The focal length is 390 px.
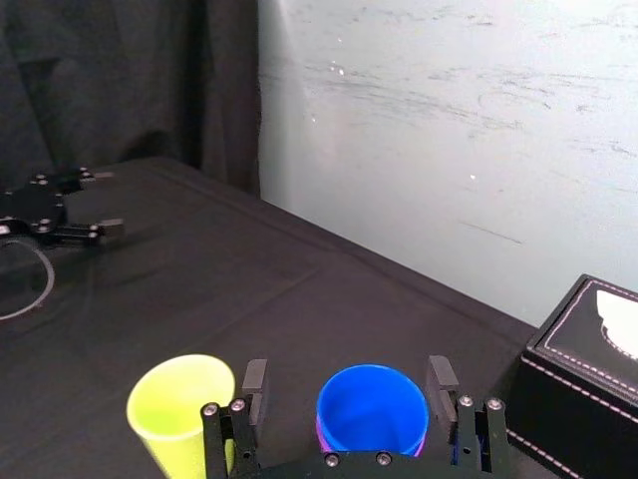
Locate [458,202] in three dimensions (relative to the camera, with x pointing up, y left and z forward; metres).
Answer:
(0.080, -0.246, 0.715)

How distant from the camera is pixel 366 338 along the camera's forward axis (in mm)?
403

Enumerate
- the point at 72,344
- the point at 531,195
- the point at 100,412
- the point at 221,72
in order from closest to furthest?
the point at 100,412 → the point at 72,344 → the point at 531,195 → the point at 221,72

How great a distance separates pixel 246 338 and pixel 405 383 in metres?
0.20

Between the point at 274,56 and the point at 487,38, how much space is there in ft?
1.68

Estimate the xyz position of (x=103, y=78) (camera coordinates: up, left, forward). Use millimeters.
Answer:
(331, 434, 769)

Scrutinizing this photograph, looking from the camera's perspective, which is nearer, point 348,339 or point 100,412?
point 100,412

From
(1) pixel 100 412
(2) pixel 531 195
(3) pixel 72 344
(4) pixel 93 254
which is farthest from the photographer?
(2) pixel 531 195

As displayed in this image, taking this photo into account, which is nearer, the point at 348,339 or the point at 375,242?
the point at 348,339

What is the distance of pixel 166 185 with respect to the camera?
29.34 inches

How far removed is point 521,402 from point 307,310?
230 millimetres

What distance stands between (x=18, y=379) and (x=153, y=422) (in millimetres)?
196

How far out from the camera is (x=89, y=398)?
339mm

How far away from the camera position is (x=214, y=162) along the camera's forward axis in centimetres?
97.2

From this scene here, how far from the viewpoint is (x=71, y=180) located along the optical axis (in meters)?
0.43

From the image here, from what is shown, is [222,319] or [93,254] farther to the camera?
[93,254]

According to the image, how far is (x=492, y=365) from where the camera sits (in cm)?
37.3

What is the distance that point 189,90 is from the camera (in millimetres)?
858

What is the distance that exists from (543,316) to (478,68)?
0.43 metres

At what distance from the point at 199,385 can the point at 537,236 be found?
0.57 metres

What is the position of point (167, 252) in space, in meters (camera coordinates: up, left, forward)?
(-0.010, 0.214, 0.541)

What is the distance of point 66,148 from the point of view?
80.1cm

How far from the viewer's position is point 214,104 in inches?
35.59
